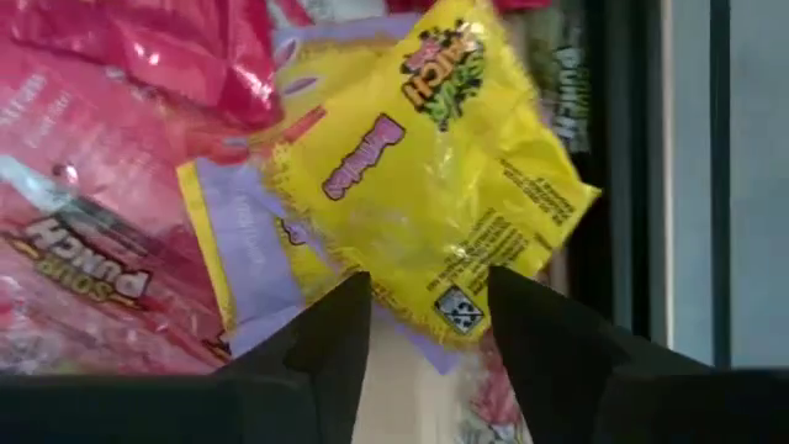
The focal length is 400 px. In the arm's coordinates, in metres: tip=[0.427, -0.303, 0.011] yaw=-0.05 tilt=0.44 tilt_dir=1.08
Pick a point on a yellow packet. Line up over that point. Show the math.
Yellow packet: at (430, 185)
Going straight down, the gripper lands at: (431, 290)
Error right in the picture ≈ -0.003 m
Error up in the picture ≈ 0.027 m
Picture right, in the arm's axes = (cos(yaw), sin(yaw)) = (cos(-0.05), sin(-0.05)) = (0.999, -0.050)
Picture up, in the arm's axes = (-sin(yaw), cos(yaw)) = (0.050, 0.999)
Move = error right · picture right + error up · picture up = -0.003 · (0.999, -0.050) + 0.027 · (0.050, 0.999) = (-0.002, 0.027) m
New position = tip + move = (0.427, -0.303) + (-0.002, 0.027) = (0.425, -0.276) m
Length of the move = √((-0.002)² + 0.027²) = 0.027 m
Lined up before the move (within 0.02 m)? 0.027 ≥ 0.02, so no
